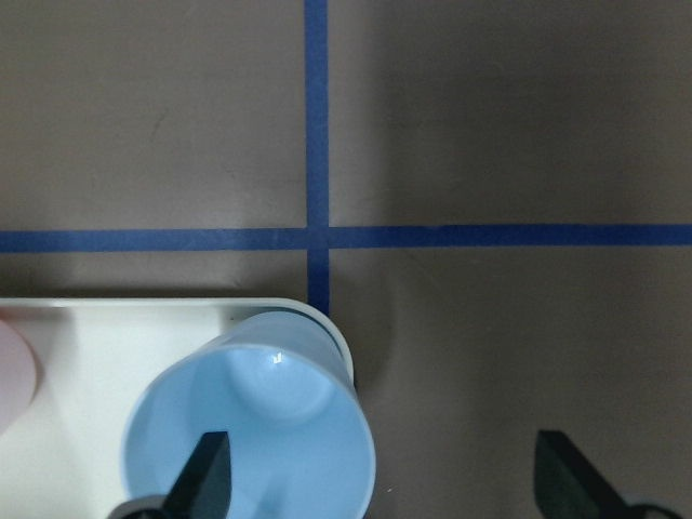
[INFO] far object the point at x=138, y=479 vs the point at x=408, y=381: the point at x=408, y=381
[INFO] estimated depth of the point at x=627, y=160: 22 centimetres
[INFO] viewer distance to the light blue IKEA cup at x=254, y=433: 22 centimetres
